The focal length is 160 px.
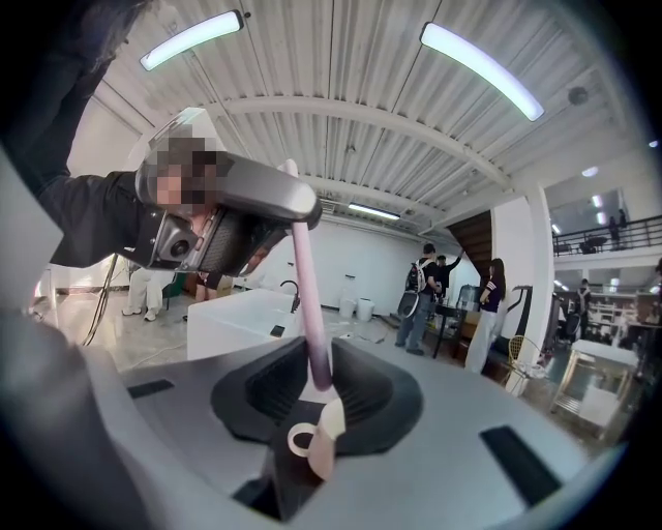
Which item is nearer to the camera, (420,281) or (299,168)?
(420,281)

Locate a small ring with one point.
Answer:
(310, 445)

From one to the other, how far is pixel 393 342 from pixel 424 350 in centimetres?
60.6

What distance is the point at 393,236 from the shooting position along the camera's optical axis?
14.904 ft

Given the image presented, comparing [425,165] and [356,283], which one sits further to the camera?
[356,283]

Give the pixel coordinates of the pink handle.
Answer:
(306, 300)

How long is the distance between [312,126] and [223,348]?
2.623 m

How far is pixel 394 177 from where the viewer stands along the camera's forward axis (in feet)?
7.916

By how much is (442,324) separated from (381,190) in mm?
2698

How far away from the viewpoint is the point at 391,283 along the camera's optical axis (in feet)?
14.899

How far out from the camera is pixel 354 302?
4082 millimetres

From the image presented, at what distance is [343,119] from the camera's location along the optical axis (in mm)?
1516

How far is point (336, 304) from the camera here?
179.65 inches

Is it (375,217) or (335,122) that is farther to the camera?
(375,217)

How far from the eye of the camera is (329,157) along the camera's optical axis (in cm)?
231.4

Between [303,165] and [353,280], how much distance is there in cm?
328.5

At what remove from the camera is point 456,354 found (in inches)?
75.89

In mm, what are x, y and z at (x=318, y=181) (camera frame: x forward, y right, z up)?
(2966, -98, 1666)

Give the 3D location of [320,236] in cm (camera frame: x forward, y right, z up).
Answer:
(461.1, -8.5, 80.5)
